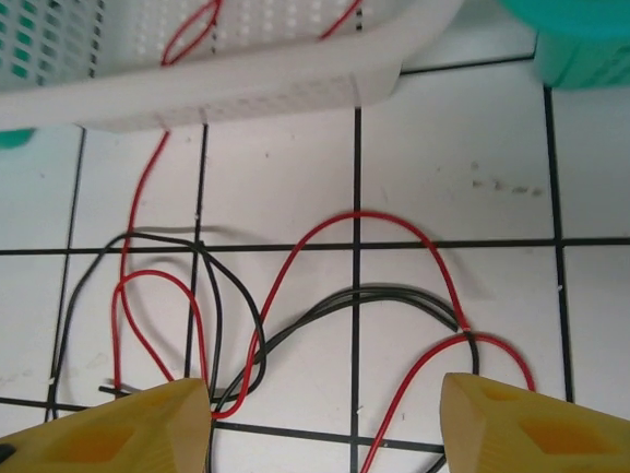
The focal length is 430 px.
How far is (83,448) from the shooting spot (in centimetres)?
6.9

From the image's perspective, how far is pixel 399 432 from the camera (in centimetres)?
21.3

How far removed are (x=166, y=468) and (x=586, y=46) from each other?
0.604ft

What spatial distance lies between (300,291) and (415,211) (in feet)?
0.250

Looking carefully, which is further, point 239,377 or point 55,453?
point 239,377

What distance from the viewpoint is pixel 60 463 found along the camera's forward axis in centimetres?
6.0

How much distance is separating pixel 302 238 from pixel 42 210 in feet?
0.654

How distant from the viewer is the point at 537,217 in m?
0.214

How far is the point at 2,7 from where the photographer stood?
24.3cm

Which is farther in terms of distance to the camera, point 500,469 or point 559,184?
point 559,184

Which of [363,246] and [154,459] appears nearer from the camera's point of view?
[154,459]

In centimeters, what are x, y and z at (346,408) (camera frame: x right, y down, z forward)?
(1.6, 8.9, 22.2)

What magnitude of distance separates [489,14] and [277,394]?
240 mm

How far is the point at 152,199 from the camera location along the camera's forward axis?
0.280 m

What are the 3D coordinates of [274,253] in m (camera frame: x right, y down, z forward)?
(-0.023, 0.010, 0.249)

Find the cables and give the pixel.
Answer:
(238, 378)

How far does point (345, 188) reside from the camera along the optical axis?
24.4 centimetres

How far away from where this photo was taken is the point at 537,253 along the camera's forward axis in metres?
0.210
